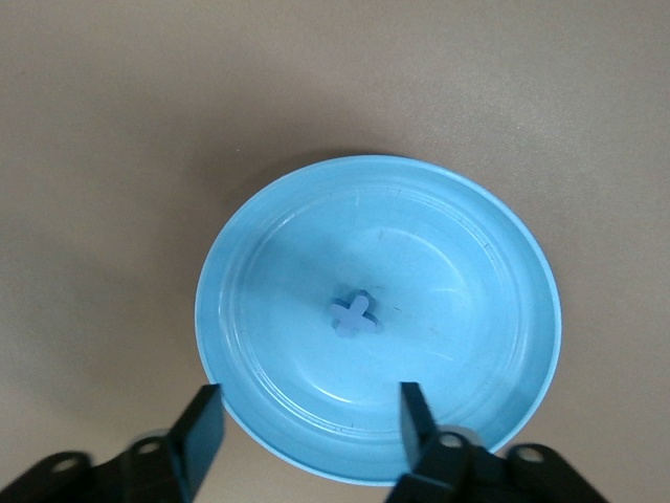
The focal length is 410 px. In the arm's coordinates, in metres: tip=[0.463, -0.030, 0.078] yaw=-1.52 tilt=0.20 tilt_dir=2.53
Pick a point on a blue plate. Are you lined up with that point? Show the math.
Blue plate: pixel (371, 272)
Going straight down, the gripper lands at: (333, 320)
Error right in the picture ≈ 0.021 m
Error up in the picture ≈ 0.029 m
Picture right, in the arm's axes = (cos(yaw), sin(yaw)) = (cos(-1.52), sin(-1.52)) = (0.051, -0.999)
Picture up, in the arm's axes = (-sin(yaw), cos(yaw)) = (0.999, 0.051)
Move = error right × picture right + error up × picture up = 0.021 × (0.051, -0.999) + 0.029 × (0.999, 0.051) = (0.030, -0.019) m
Goal = tip + move = (0.463, -0.030) + (0.030, -0.019) = (0.493, -0.049) m
Distance to move = √(0.030² + (-0.019)²) = 0.036 m
Lined up (within 0.02 m)? 0.036 ≥ 0.02, so no
